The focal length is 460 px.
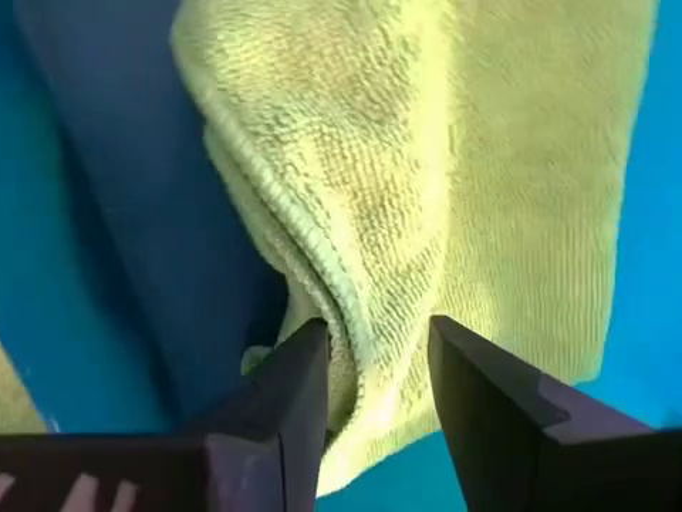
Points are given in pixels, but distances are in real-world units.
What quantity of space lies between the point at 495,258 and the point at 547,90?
0.196 feet

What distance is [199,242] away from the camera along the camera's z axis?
0.154m

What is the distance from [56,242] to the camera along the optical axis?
124 mm

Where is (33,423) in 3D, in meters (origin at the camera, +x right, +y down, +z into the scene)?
(-0.105, 0.057, 0.154)

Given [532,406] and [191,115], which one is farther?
[191,115]

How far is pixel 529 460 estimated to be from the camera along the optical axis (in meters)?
0.061

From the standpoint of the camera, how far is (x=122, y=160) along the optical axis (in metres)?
0.140

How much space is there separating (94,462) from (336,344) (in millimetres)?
77

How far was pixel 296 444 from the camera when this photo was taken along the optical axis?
0.065 metres

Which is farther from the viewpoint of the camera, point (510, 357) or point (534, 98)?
point (534, 98)

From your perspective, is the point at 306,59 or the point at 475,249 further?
the point at 475,249

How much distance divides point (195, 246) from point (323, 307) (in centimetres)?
6.7

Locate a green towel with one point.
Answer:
[445, 187]

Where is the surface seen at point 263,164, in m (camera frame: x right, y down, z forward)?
(-0.017, -0.020, 0.100)

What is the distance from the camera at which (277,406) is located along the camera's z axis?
6.4 centimetres

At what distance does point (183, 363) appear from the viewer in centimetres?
16.6

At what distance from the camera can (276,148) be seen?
10.1 centimetres
